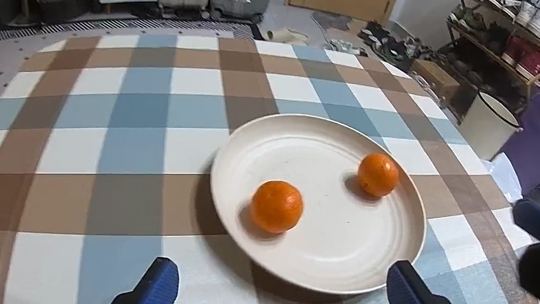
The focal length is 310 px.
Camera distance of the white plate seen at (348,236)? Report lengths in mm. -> about 264 millimetres
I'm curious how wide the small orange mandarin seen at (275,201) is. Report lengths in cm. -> about 3.8 centimetres
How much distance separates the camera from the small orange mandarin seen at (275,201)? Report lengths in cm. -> about 22.8 centimetres
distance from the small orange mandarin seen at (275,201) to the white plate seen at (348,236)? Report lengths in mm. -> about 79 millimetres
